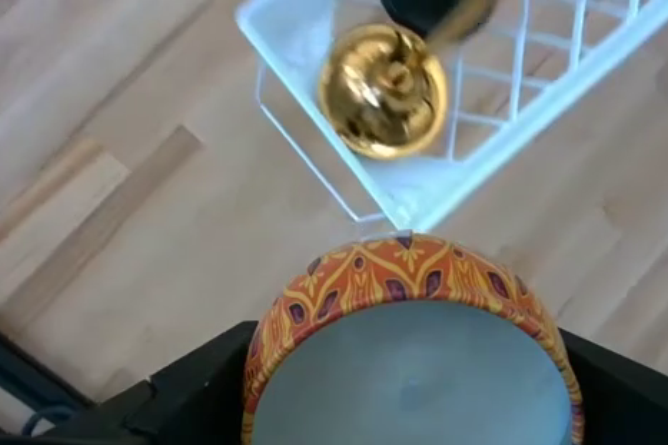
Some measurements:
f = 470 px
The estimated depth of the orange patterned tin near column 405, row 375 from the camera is 9 cm.
